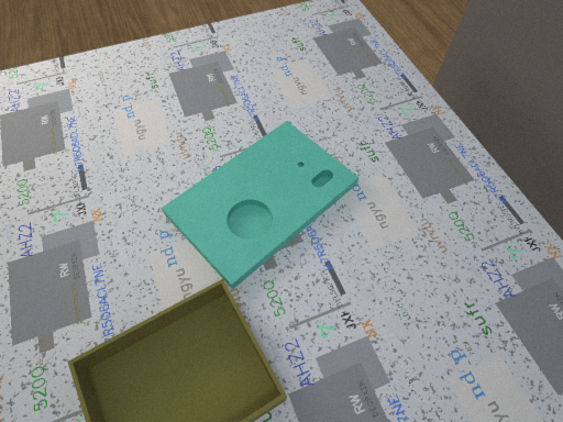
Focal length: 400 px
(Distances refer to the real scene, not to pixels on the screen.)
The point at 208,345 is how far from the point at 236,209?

13 cm

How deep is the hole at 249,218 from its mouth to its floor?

1 cm

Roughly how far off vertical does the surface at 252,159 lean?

90°

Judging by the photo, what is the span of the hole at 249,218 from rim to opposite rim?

4 cm

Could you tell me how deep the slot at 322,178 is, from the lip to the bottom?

1 cm

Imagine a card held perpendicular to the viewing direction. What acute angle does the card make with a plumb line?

59°

